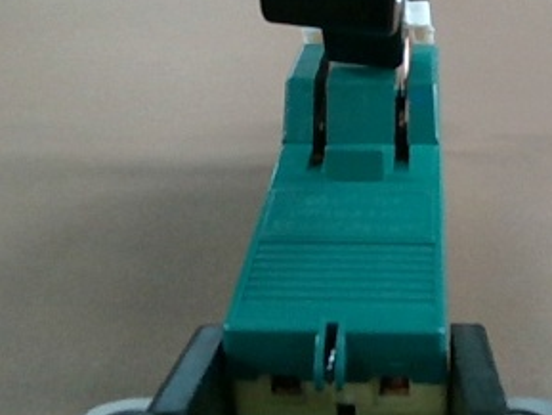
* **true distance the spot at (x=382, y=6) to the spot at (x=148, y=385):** 100 mm.
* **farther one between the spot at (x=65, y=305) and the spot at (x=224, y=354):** The spot at (x=65, y=305).
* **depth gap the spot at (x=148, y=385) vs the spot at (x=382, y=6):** 24 mm.
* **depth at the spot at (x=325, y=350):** 142 mm.
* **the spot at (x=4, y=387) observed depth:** 184 mm.
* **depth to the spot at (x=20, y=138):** 293 mm.
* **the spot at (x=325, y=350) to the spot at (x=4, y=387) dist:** 82 mm.
